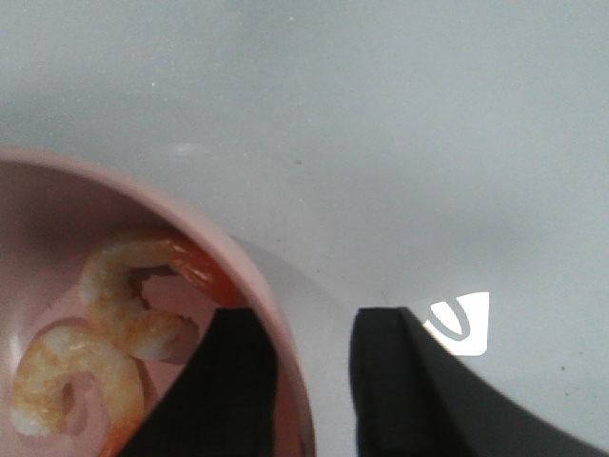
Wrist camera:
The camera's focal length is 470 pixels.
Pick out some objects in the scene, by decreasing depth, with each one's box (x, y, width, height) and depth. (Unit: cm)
1. orange shrimp: [10, 325, 135, 132], 16.2 cm
2. orange shrimp: [79, 228, 163, 132], 15.9 cm
3. pink bowl: [0, 146, 315, 311], 14.7 cm

